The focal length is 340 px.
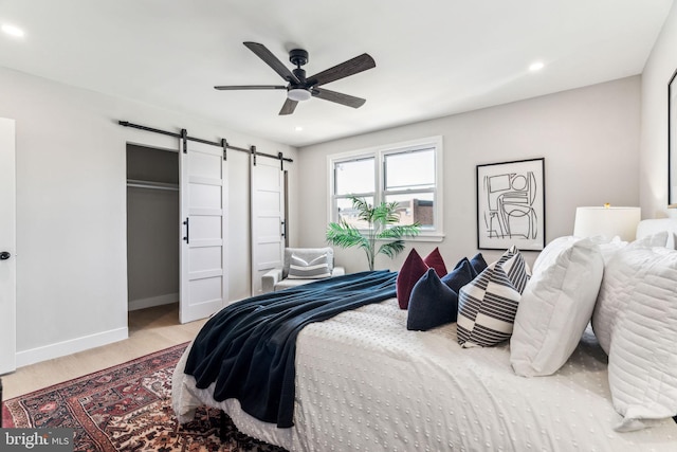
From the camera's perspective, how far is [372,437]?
125 centimetres

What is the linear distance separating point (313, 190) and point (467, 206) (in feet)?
7.89

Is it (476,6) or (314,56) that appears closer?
(476,6)

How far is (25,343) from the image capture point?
113 inches

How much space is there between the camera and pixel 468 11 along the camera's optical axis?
2080 millimetres

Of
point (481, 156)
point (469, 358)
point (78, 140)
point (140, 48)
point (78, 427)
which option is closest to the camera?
point (469, 358)

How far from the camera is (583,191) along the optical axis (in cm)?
322

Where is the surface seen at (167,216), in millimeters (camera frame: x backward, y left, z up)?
(-5098, 2594, 145)

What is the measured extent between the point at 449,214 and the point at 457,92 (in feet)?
4.52

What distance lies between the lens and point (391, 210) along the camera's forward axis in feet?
14.6

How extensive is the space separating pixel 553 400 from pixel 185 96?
12.3ft

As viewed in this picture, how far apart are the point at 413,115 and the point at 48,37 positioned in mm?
3354

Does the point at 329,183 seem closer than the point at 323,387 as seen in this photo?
No

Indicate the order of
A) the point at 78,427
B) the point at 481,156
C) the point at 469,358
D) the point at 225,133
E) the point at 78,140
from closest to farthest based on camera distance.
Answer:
the point at 469,358 → the point at 78,427 → the point at 78,140 → the point at 481,156 → the point at 225,133

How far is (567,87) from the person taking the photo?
10.5ft

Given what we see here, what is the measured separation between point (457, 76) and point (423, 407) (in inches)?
109

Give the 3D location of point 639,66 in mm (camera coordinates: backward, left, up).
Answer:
(-2807, -2516, 1335)

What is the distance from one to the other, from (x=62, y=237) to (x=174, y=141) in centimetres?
150

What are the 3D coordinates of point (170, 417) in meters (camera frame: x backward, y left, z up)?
(-2.04, 1.02, -1.16)

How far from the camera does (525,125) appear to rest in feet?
11.5

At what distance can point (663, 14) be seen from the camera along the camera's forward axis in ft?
6.95

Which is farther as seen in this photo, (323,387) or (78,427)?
(78,427)

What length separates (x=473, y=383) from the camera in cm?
113
